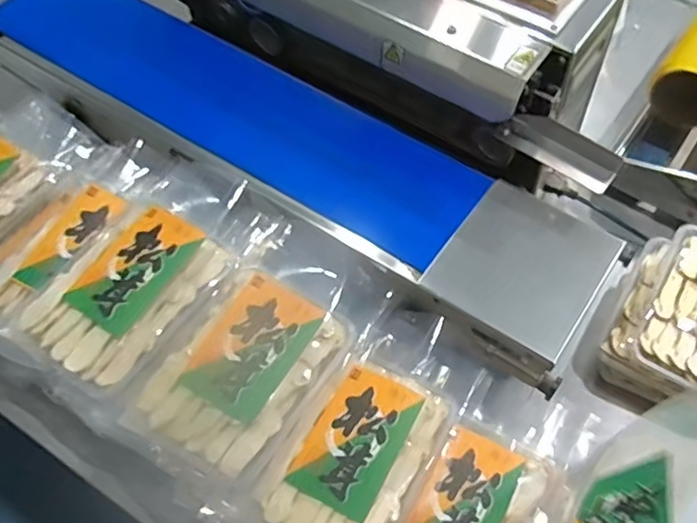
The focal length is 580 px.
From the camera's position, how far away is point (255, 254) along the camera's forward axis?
58.7 centimetres

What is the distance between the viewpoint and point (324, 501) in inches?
18.97

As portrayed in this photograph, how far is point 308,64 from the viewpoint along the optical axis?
2.383 feet

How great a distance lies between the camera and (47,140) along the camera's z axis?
75.8cm

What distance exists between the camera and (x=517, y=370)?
510mm

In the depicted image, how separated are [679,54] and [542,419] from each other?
50.4 cm

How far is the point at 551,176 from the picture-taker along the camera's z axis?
71.4cm

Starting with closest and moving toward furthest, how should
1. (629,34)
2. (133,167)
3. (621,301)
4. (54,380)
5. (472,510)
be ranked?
1. (472,510)
2. (54,380)
3. (621,301)
4. (133,167)
5. (629,34)

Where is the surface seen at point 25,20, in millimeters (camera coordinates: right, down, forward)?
(-394, -294, 816)

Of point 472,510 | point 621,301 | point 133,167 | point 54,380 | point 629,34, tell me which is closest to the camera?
point 472,510

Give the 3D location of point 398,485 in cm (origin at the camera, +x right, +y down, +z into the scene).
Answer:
(4.4, 19.8, 49.4)

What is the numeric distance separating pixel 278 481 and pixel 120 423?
14.7 cm

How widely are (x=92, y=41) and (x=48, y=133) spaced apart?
0.658 feet

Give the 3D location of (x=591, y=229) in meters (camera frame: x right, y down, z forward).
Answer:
(0.238, -0.031, 0.551)

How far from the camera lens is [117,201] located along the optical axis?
0.648 m

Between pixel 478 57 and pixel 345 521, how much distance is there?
0.428 m

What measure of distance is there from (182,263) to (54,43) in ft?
1.564

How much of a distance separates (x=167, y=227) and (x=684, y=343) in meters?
0.514

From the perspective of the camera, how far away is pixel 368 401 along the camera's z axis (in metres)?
0.509

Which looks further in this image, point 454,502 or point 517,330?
point 517,330

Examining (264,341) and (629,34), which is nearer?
(264,341)

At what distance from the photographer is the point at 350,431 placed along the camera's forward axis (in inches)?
19.72

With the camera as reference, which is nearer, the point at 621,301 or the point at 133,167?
the point at 621,301
